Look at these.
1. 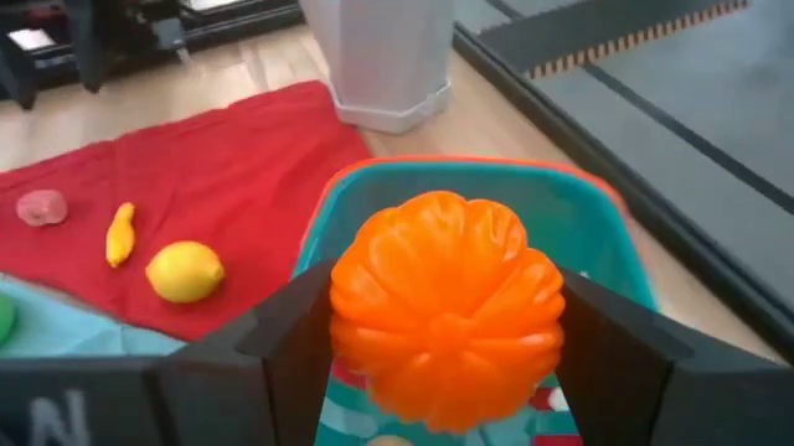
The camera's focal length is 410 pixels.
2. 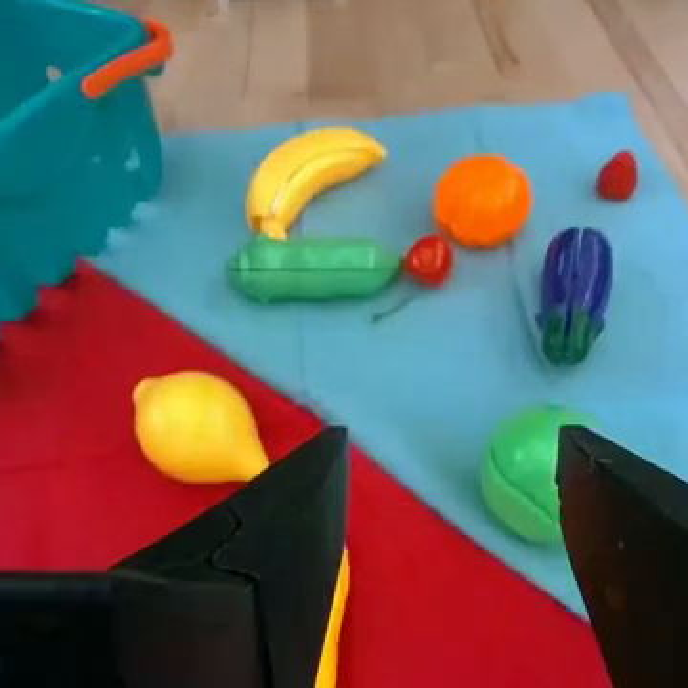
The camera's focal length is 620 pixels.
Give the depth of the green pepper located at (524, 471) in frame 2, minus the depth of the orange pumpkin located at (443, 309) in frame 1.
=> 5.4 inches
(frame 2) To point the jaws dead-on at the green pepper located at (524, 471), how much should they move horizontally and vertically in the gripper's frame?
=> right: 1.5 inches / down: 2.4 inches
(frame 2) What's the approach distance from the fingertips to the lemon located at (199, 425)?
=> 4.7 inches
